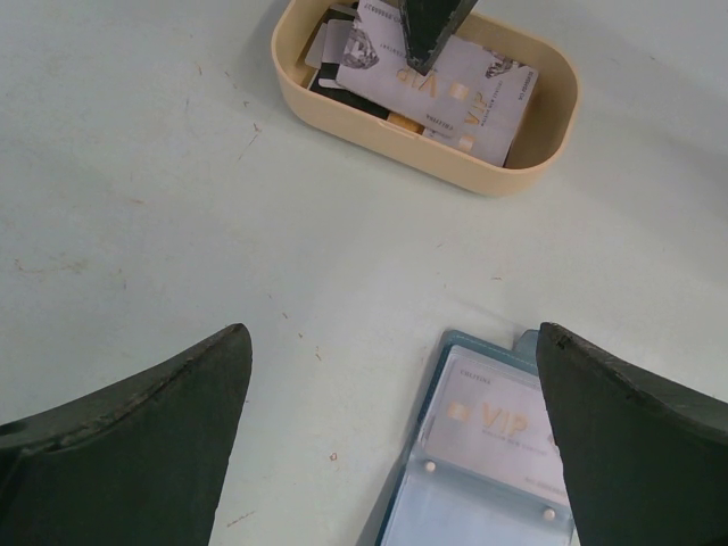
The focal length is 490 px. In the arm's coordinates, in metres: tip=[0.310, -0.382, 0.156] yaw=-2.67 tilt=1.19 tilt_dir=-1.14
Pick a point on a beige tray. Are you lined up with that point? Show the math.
Beige tray: at (340, 120)
Where the gripper would land if lowered vertically: (375, 378)
Offset right in the image ≈ -0.023 m
Offset up in the image ≈ 0.150 m
Image right, in the arm's axes = (cos(yaw), sin(yaw)) = (cos(-2.67), sin(-2.67)) = (-0.891, -0.454)
Image up, in the arm's axes = (-sin(yaw), cos(yaw)) = (0.454, -0.891)
Move = offset right × image right + offset up × image up = -0.023 × (-0.891, -0.454) + 0.150 × (0.454, -0.891) = (0.089, -0.123) m
Goal = tip + move = (0.310, -0.382) + (0.089, -0.123) = (0.399, -0.505) m
Distance to move = √(0.089² + (-0.123)²) = 0.152 m
Lined up (within 0.02 m)? 0.152 ≥ 0.02, so no
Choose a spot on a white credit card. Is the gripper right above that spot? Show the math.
White credit card: at (487, 435)
Where the gripper would land if lowered vertically: (375, 378)
Offset right in the image ≈ 0.062 m
Offset up in the image ≈ -0.032 m
Image right, in the arm's axes = (cos(yaw), sin(yaw)) = (cos(-2.67), sin(-2.67)) = (-0.891, -0.454)
Image up, in the arm's axes = (-sin(yaw), cos(yaw)) = (0.454, -0.891)
Move = offset right × image right + offset up × image up = 0.062 × (-0.891, -0.454) + (-0.032) × (0.454, -0.891) = (-0.070, 0.000) m
Goal = tip + move = (0.310, -0.382) + (-0.070, 0.000) = (0.240, -0.382) m
Distance to move = √((-0.070)² + 0.000²) = 0.070 m
Lined up (within 0.02 m)? 0.070 ≥ 0.02, so no
